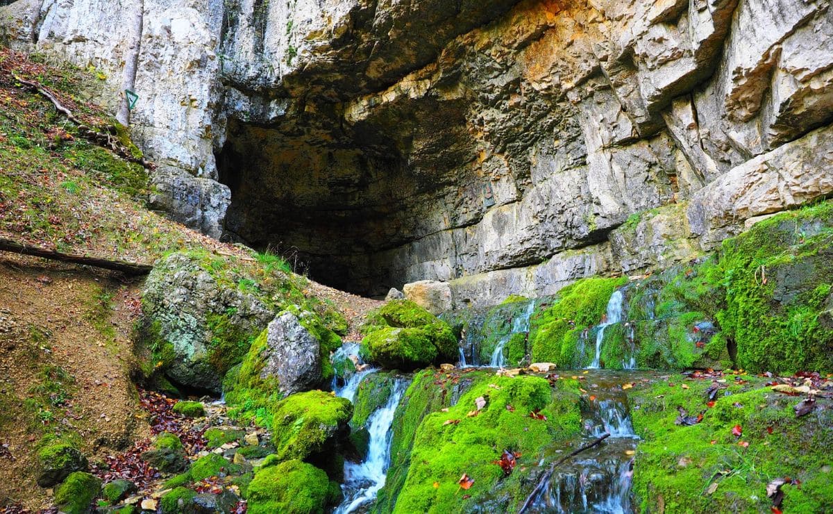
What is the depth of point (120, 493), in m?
5.059
